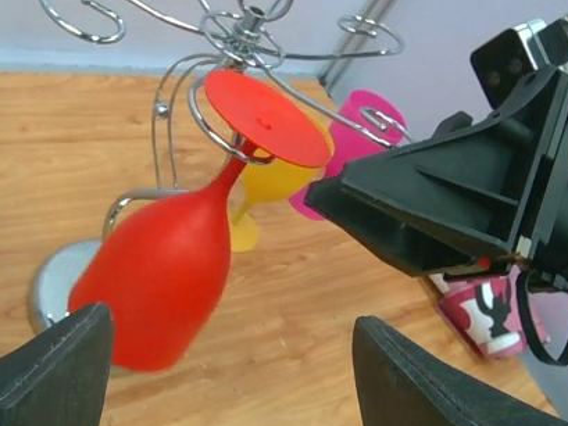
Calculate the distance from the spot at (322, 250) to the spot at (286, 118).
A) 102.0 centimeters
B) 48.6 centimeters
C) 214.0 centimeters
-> B
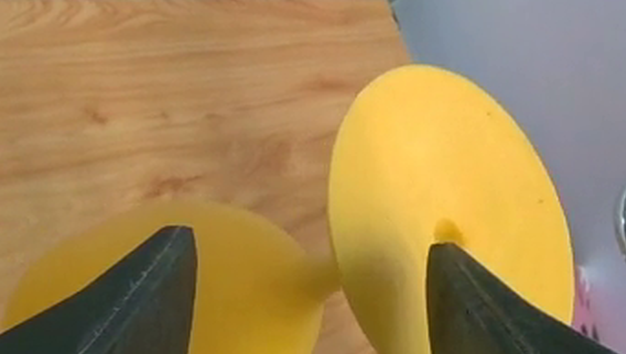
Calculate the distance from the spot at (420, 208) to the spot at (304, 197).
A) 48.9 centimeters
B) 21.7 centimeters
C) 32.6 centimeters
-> A
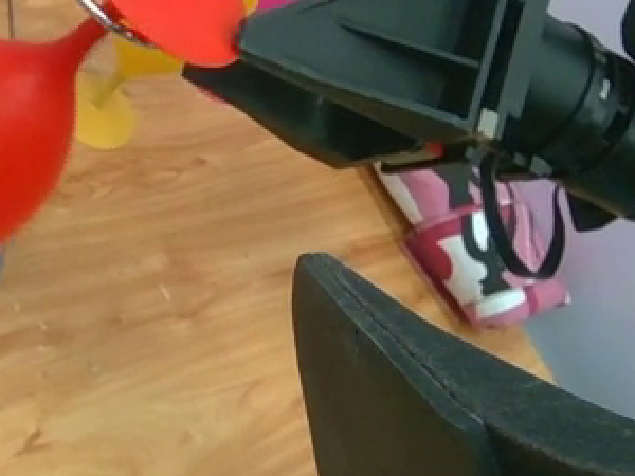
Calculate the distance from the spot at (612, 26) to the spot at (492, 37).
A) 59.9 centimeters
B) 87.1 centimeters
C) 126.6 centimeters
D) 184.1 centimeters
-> A
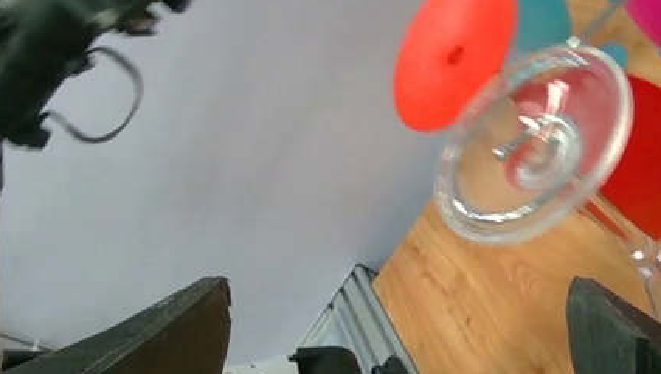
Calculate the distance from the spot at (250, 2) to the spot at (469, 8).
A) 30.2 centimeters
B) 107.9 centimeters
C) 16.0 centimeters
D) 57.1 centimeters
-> D
